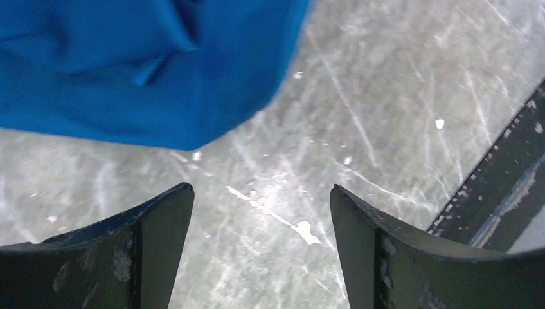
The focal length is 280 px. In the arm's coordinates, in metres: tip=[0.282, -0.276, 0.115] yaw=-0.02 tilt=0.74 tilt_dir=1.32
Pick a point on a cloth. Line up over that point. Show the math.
Cloth: pixel (144, 72)
Spot straight below the gripper: (241, 155)
Error right in the picture ≈ -0.071 m
Error up in the picture ≈ 0.067 m
Picture right, in the arm's axes = (cos(yaw), sin(yaw)) = (cos(-0.02), sin(-0.02)) = (1.000, -0.020)
Picture up, in the arm's axes = (-sin(yaw), cos(yaw)) = (0.020, 1.000)
Move = error right * picture right + error up * picture up = -0.071 * (1.000, -0.020) + 0.067 * (0.020, 1.000) = (-0.070, 0.068) m
New position = tip + move = (0.282, -0.276) + (-0.070, 0.068) = (0.212, -0.208) m
Length of the move = sqrt((-0.070)^2 + 0.068^2) = 0.098 m
Already lined up (within 0.02 m)? 0.098 >= 0.02, so no
